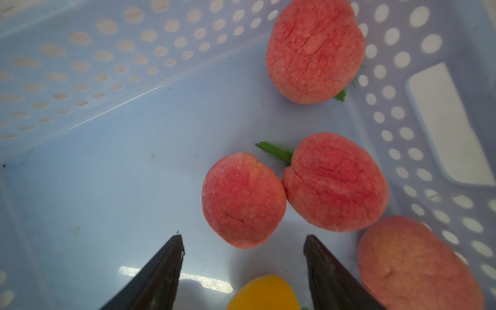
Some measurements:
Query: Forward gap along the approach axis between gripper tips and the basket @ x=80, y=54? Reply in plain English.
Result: The approach depth from the fingertips to the basket @ x=80, y=54 is about 1.5 inches.
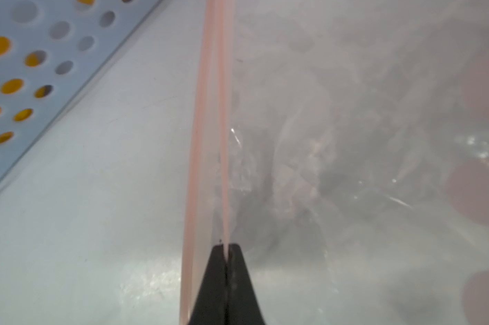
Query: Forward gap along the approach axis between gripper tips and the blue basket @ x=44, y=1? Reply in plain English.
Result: The approach depth from the fingertips to the blue basket @ x=44, y=1 is about 1.2 inches.
